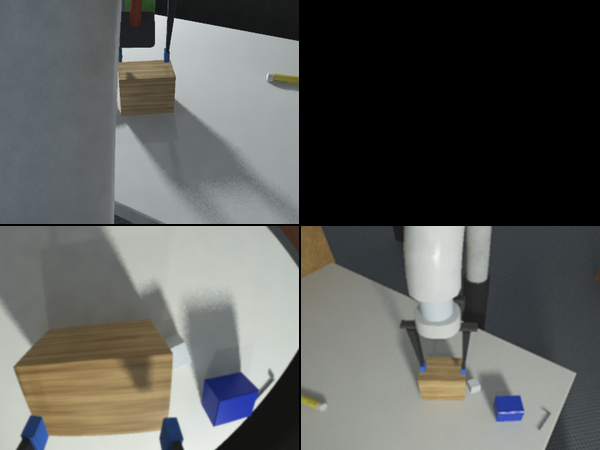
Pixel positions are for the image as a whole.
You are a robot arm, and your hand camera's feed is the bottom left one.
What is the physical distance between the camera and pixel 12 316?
5.70 inches

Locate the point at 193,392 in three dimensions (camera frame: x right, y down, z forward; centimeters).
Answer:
(5.1, 6.0, 20.7)

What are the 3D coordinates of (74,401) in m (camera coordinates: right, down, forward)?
(-0.044, 0.038, 0.103)

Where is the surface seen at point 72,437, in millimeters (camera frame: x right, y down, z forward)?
(-94, 126, 205)

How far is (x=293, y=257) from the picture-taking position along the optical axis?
1030 mm

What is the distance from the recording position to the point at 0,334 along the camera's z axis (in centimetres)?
14.7

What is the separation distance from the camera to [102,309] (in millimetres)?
160

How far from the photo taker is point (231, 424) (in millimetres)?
243

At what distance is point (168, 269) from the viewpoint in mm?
158

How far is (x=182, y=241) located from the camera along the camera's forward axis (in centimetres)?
15.2

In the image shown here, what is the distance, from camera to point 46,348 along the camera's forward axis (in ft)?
0.376

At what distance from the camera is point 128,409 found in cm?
11.2
